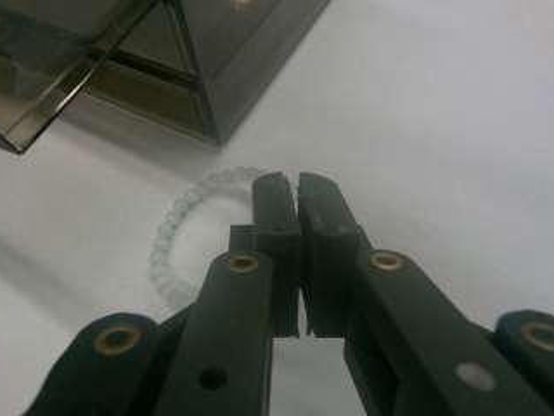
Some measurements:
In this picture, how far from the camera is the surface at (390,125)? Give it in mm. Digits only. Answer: 167
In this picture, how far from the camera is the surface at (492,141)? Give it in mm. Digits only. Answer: 161
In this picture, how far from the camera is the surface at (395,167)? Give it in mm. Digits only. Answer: 156
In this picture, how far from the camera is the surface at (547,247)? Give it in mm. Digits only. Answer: 138
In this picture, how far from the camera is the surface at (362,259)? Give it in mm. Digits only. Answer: 77
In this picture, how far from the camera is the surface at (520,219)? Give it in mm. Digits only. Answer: 144
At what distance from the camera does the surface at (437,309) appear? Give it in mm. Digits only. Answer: 63
